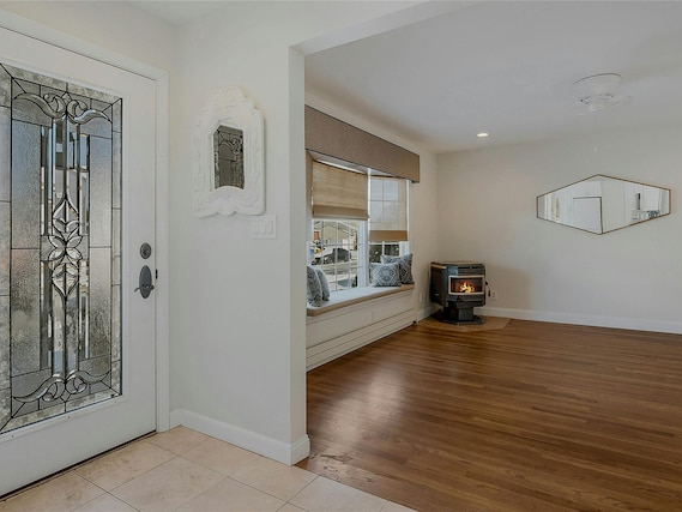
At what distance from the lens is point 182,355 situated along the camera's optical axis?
262 centimetres

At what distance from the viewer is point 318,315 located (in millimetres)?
3855

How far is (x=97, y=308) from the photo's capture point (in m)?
2.28

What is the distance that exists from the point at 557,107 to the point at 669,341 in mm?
3029

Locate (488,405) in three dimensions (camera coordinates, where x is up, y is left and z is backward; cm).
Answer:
(-110, -108, -295)

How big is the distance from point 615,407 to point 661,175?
373cm

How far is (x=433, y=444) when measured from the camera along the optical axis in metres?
2.41

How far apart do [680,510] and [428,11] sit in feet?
8.25

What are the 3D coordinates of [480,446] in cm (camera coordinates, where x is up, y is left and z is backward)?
(-112, -82, -237)

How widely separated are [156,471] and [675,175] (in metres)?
6.33

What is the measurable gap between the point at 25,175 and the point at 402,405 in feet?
8.80

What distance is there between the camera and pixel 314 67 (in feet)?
10.9

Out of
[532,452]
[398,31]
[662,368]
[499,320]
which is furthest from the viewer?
[499,320]

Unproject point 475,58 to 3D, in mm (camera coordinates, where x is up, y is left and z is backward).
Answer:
(1536, -1043, -3128)

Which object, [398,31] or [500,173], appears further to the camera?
[500,173]

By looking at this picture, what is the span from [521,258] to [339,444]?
184 inches

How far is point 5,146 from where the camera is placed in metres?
1.90

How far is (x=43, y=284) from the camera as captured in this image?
206 centimetres

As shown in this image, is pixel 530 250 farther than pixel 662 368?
Yes

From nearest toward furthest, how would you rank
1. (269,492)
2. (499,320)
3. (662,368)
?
(269,492) → (662,368) → (499,320)

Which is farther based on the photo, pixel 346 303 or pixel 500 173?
pixel 500 173

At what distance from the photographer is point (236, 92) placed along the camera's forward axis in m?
2.34

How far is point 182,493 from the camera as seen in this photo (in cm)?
194
